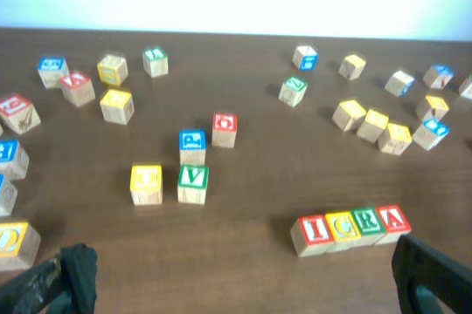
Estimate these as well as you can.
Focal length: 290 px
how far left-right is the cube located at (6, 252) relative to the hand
187 millimeters to the left

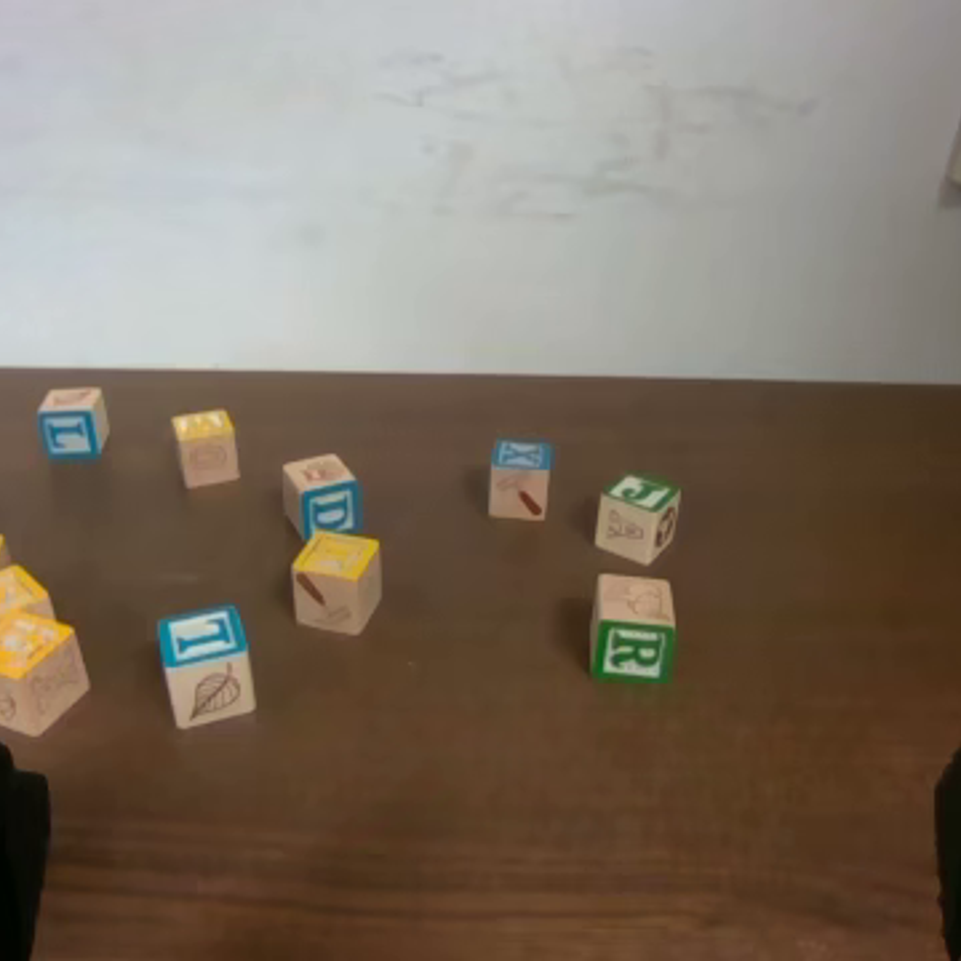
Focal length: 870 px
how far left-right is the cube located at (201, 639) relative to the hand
93 millimeters to the left

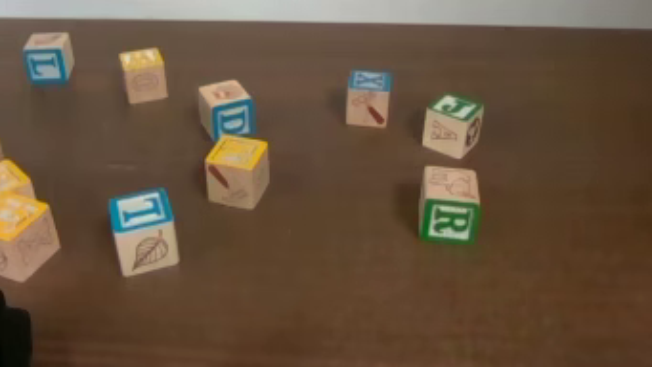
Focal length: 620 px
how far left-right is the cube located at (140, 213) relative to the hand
93 millimeters to the left

